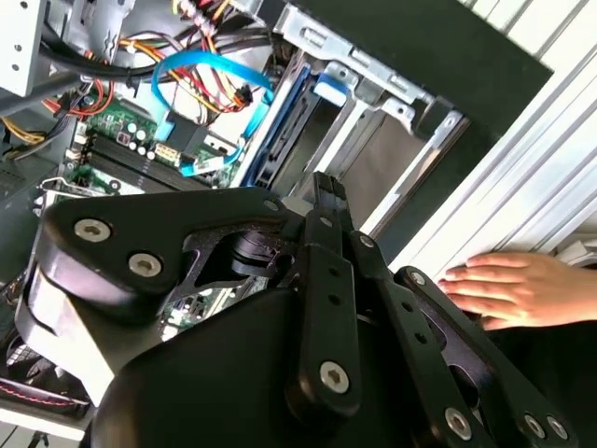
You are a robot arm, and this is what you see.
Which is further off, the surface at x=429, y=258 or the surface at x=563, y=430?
The surface at x=429, y=258.
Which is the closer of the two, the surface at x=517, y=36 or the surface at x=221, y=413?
The surface at x=221, y=413.
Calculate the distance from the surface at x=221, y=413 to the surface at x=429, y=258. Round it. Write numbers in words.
Seventeen inches.
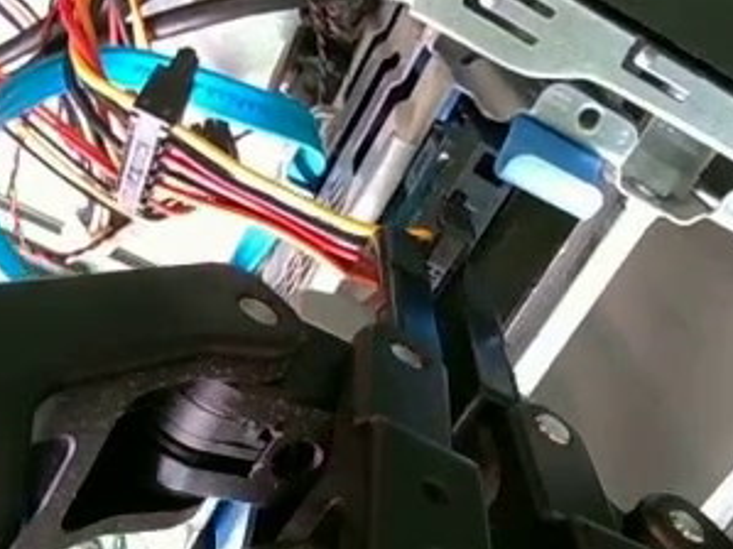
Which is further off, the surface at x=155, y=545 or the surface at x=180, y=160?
The surface at x=155, y=545.
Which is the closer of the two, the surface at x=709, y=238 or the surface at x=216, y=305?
The surface at x=216, y=305.
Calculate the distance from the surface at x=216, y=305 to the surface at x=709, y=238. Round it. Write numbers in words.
Seven inches.
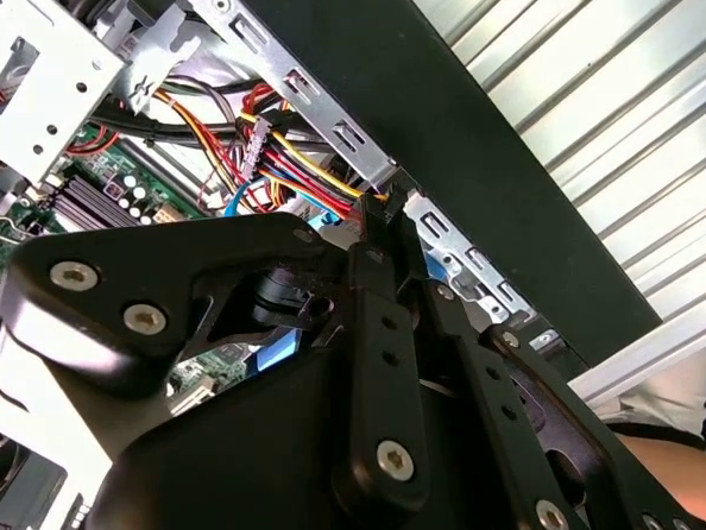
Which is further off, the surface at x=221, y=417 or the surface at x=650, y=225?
The surface at x=650, y=225.
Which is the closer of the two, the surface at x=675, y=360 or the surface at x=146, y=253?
The surface at x=146, y=253.
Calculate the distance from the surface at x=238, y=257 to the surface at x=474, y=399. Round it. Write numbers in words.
Two inches.
